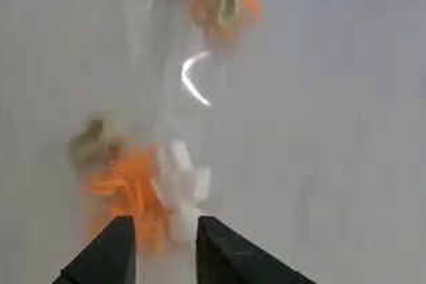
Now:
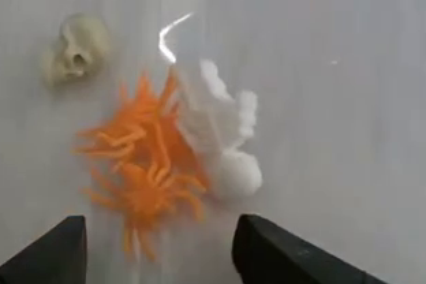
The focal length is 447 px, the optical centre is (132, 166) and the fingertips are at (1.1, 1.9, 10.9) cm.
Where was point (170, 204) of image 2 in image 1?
[141, 242]
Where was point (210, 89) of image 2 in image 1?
[178, 162]
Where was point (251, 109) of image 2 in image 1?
[206, 180]
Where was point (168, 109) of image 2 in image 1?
[148, 174]
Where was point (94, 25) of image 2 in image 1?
[111, 116]
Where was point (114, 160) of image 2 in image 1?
[101, 198]
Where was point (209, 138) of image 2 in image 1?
[172, 196]
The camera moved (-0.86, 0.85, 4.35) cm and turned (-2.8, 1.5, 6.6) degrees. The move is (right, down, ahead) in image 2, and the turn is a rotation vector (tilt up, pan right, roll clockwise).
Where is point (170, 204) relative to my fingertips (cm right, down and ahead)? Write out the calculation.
Same point in image 1: (141, 242)
Lens distortion: small
With the camera's turn undone = (141, 242) rotated by (2.8, -1.5, -6.6) degrees = (137, 219)
Shift in x = 137 - 170 = -33 px
Pixels from centre = 137 - 132 = 5 px
Depth = (focal length × move right - pixels from centre × move ahead) / shift = (447 × (-0.86) - 5 × 4.35) / (-33) = (-384.42 - 21.75) / (-33) = -406.17 / (-33) = 12.3 cm
Right of the camera = (x - centre x) × depth / focal length = (170 - 132) × 12.3 / 447 = 1.0 cm
Down from the camera = (y - centre y) × depth / focal length = (204 - 166) × 12.3 / 447 = 1.0 cm
From the fingertips = (right, down, depth) - fingertips = (1.0, 1.0, 12.3) - (1.1, 1.9, 10.9) = (-0.1, -0.9, 1.4) cm
Between the fingers? no
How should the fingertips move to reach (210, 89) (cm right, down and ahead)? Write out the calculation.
Same point in image 1: (178, 162)
Lens distortion: small
With the camera's turn undone = (178, 162) rotated by (2.8, -1.5, -6.6) degrees = (164, 136)
Shift in y = 136 - 89 = 47 px
Pixels from centre = 136 - 166 = -30 px
Depth = (focal length × move down - pixels from centre × move ahead) / shift = (447 × 0.85 - (-30) × 4.35) / 47 = (379.95 - (-130.5)) / 47 = 510.45 / 47 = 10.9 cm
Right of the camera = (x - centre x) × depth / focal length = (210 - 132) × 10.9 / 447 = 1.9 cm
Down from the camera = (y - centre y) × depth / focal length = (89 - 166) × 10.9 / 447 = -1.9 cm
From the fingertips = (right, down, depth) - fingertips = (1.9, -1.9, 10.9) - (1.1, 1.9, 10.9) = (0.8, -3.8, 0.0) cm
Between the fingers? no
